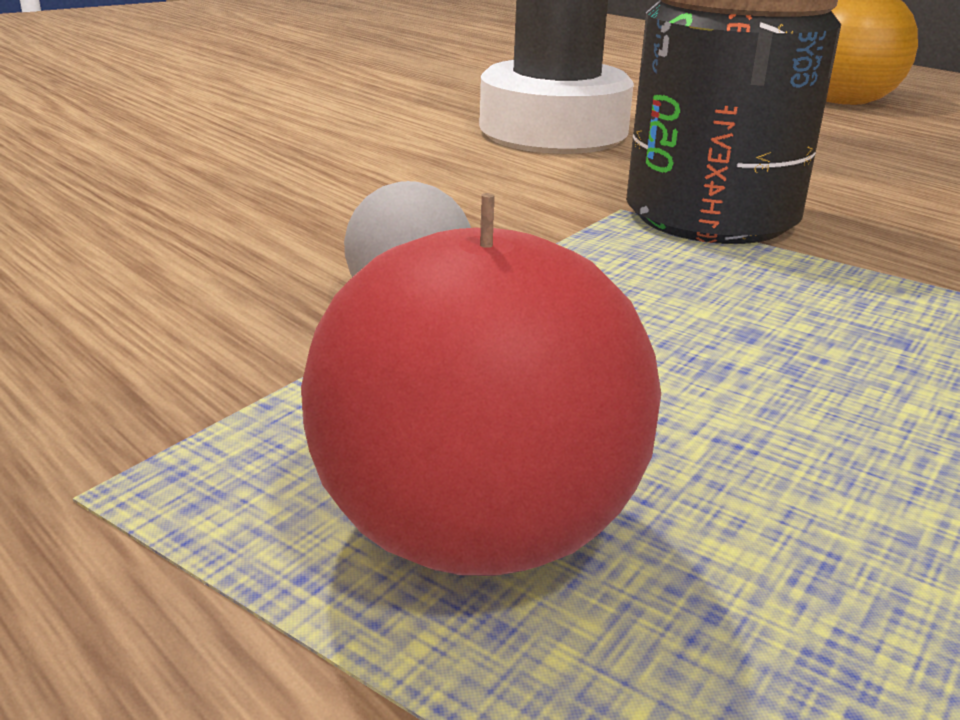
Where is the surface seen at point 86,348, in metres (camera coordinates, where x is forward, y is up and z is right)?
(0.289, 0.004, -0.121)

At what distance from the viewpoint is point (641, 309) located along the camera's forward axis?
32.5 cm

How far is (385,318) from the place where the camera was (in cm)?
17.2

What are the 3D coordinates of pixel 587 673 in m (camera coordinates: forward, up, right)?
(0.178, -0.060, 0.020)

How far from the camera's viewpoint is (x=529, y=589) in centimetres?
19.8

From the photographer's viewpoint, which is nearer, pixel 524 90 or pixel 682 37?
pixel 682 37

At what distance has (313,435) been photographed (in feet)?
0.60

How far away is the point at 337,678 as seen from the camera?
0.18 metres

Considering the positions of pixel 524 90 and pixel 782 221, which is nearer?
pixel 782 221

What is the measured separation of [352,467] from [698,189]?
24.1 cm

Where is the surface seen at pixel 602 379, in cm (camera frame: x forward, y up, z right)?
(17.0, -0.4, 2.2)

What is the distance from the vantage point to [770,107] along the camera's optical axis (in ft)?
1.15

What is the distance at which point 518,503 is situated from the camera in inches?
6.60

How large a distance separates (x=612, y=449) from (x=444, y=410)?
0.03 m

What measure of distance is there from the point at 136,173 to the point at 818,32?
1.005ft

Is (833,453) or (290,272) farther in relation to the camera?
(290,272)

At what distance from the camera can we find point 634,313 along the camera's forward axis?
7.38 inches

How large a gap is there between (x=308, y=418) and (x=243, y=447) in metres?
0.07

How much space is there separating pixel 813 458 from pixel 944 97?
513mm

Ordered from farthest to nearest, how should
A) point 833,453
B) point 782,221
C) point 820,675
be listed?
1. point 782,221
2. point 833,453
3. point 820,675

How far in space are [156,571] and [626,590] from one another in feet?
0.33

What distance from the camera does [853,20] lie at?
0.57m

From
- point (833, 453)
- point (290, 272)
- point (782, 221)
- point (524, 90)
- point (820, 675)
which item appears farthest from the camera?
point (524, 90)
